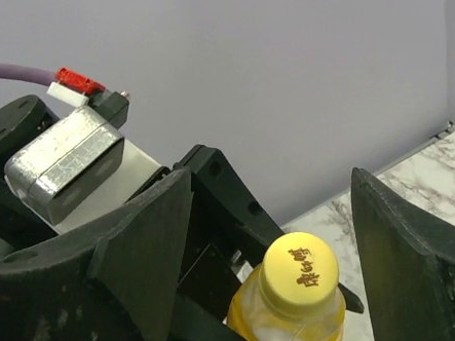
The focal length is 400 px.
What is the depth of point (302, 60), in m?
0.719
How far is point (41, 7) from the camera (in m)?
0.511
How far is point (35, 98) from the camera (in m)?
0.241
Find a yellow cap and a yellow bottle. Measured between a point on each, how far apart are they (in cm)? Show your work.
Yellow cap: pixel (299, 272), depth ≈ 15.2 cm
Yellow bottle: pixel (288, 308), depth ≈ 14.9 cm
Gap across the image ≈ 1.3 cm
Depth gap = 15.2 - 14.9 = 0.3 cm
Straight-line distance = √(gap across the image² + depth gap²) = √(1.3² + 0.3²) = 1.3 cm
